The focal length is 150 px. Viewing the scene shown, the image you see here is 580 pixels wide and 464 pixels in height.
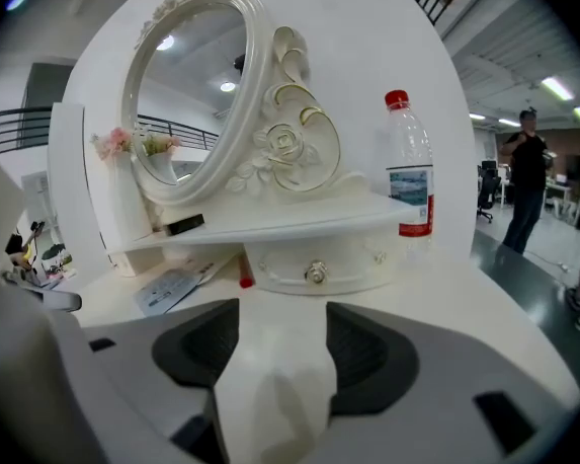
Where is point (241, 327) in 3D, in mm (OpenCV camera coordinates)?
(-50, 99, 139)

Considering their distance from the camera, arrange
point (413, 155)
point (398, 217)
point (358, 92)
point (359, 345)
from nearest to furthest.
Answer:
point (359, 345)
point (398, 217)
point (413, 155)
point (358, 92)

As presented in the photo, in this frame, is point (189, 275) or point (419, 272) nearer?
point (419, 272)

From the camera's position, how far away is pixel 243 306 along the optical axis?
0.553 feet

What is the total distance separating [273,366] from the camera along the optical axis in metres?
0.096

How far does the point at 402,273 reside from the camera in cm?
16.0

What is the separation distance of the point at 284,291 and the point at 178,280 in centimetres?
21.0

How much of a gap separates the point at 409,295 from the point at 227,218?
11.03 inches

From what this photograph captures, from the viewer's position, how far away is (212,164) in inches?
9.84

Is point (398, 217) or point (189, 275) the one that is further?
point (189, 275)

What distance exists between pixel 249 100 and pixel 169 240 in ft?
0.845

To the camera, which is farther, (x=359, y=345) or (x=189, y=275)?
(x=189, y=275)

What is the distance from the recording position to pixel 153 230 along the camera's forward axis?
343 mm

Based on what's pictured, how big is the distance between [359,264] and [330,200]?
0.113 metres

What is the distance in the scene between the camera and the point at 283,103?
20.0 cm

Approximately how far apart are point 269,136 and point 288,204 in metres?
0.116

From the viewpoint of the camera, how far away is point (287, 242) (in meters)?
0.156

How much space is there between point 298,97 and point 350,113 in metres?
0.085

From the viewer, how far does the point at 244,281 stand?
206 mm

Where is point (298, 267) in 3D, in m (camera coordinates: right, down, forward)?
(0.009, 0.039, 0.162)

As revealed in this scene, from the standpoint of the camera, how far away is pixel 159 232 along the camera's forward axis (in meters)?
0.311

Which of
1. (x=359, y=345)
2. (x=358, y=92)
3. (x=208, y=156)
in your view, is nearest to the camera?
(x=359, y=345)

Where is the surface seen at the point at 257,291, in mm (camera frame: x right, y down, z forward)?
(-43, 78, 192)
